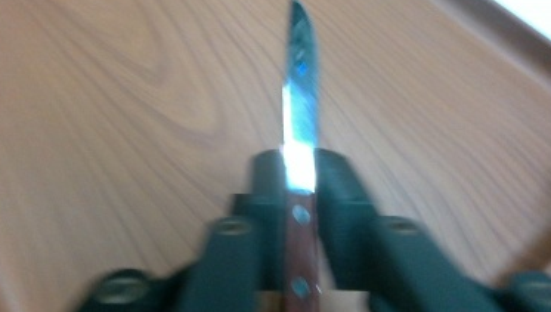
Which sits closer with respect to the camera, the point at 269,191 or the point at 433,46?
the point at 269,191

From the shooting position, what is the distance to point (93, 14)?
0.178 m

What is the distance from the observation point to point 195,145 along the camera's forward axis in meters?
0.152

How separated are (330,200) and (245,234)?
25 mm

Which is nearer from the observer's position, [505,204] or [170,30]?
[505,204]

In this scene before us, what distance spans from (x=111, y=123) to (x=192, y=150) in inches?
1.78

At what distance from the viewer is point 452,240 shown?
0.135 meters

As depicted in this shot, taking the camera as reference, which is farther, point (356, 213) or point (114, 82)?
point (114, 82)

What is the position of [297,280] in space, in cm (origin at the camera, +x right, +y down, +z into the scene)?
(0.6, 3.2, 8.2)

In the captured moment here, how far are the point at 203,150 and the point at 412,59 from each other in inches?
4.41

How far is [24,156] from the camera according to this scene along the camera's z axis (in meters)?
0.156

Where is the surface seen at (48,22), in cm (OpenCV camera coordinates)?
(-12.9, -7.6, 17.8)

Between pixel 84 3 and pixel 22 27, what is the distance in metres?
0.037

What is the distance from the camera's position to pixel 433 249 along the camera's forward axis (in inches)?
2.46

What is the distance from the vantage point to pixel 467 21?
6.47 inches

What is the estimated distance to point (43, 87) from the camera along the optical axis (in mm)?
166

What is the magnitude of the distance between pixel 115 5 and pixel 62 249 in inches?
5.25

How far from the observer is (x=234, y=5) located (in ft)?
0.575

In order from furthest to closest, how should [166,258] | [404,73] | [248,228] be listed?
[404,73] → [166,258] → [248,228]

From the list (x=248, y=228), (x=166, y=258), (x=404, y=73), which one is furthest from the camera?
(x=404, y=73)

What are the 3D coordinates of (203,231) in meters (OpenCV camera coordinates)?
(-0.032, 0.033, 0.141)

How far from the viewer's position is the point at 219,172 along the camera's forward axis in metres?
0.148

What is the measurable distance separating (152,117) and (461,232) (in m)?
0.150
